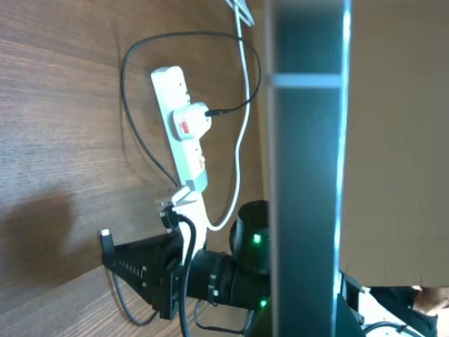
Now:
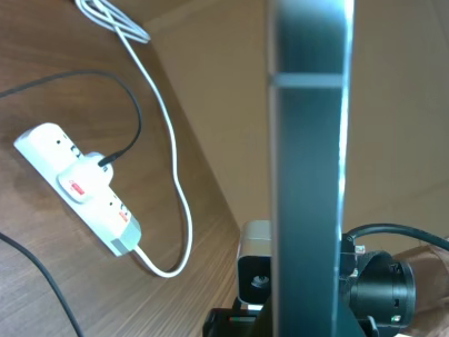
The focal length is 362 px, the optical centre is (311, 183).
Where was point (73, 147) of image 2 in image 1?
[187, 93]
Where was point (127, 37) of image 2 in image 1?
[240, 17]
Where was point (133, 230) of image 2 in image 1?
[203, 179]
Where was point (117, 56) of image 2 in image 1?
[229, 31]
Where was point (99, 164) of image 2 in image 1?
[205, 113]
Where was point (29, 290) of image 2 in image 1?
[128, 194]
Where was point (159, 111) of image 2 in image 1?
[243, 88]
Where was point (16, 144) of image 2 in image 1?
[152, 74]
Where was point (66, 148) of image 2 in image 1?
[183, 91]
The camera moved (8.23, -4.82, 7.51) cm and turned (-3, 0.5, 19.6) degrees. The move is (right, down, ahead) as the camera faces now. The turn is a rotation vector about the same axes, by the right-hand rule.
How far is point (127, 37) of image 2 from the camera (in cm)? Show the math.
Match in image 1: (240, 17)
Lens distortion: small
Corrected for the turn = (240, 17) rotated by (3, -0.5, -19.6) degrees = (179, 29)
Parallax in x = 179 − 127 = 52 px
Pixels from centre = 179 − 311 = -132 px
Depth = (focal length × move right − pixels from centre × move ahead) ÷ parallax = (362 × 8.23 − (-132) × 7.51) ÷ 52 = (2979.26 − (-991.32)) ÷ 52 = 3970.58 ÷ 52 = 76.4 cm
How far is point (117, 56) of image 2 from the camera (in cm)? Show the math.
Match in image 1: (229, 31)
Lens distortion: small
Corrected for the turn = (229, 31) rotated by (3, -0.5, -19.6) degrees = (173, 46)
Parallax in x = 173 − 117 = 56 px
Pixels from centre = 173 − 311 = -138 px
Depth = (focal length × move right − pixels from centre × move ahead) ÷ parallax = (362 × 8.23 − (-138) × 7.51) ÷ 56 = (2979.26 − (-1036.38)) ÷ 56 = 4015.64 ÷ 56 = 71.7 cm
